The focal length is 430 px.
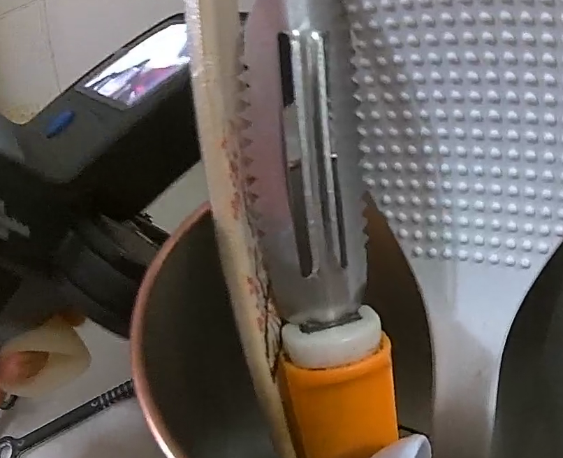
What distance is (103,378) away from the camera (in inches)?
8.73

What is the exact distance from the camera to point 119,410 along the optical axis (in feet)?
0.671

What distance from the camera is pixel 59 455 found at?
185mm

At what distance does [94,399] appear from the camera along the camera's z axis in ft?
0.693

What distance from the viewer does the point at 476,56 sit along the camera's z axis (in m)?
0.054

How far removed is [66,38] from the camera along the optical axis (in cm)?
41.5
